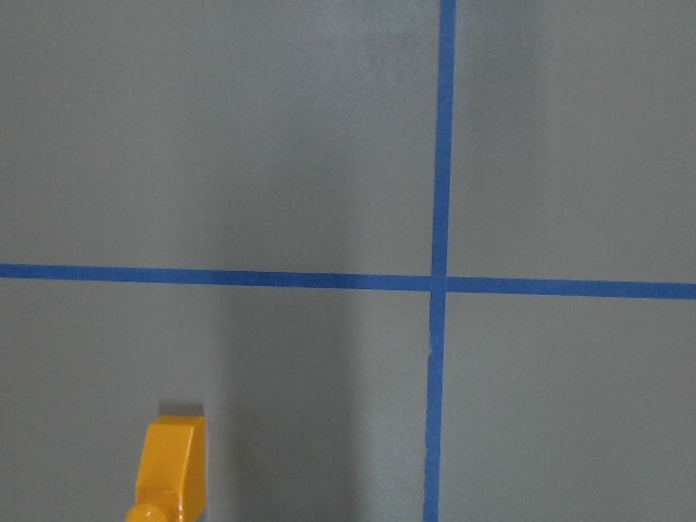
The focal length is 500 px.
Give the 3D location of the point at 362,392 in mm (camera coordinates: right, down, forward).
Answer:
(9, 87, 331)

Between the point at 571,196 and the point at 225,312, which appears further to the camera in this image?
the point at 225,312

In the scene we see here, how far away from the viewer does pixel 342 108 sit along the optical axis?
12.84 inches

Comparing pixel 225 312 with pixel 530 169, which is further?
pixel 225 312

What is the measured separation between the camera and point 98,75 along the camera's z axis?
1.116 feet

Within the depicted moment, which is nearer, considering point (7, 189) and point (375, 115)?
point (375, 115)

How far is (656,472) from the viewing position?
1.038 ft

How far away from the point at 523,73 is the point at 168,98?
0.232 meters

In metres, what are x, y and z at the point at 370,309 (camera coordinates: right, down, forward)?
(0.014, 0.033, 0.329)

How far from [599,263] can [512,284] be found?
5.5 cm

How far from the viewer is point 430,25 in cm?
31.9

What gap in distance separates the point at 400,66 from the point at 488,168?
86mm

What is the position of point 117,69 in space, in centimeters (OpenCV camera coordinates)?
(-15.6, -12.9, 33.9)

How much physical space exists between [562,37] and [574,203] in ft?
0.340

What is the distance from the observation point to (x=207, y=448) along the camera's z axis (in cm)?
34.3

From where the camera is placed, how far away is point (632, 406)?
31.6 centimetres

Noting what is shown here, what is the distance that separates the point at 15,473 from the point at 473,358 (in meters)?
0.331

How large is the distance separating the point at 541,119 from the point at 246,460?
0.295 meters

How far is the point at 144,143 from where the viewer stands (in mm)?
339

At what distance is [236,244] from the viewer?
0.336 m

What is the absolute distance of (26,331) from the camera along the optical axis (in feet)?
1.153
